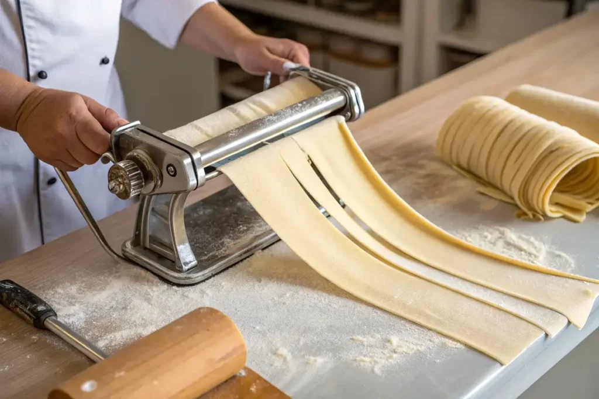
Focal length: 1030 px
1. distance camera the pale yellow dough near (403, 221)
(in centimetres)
approximately 107.1 centimetres
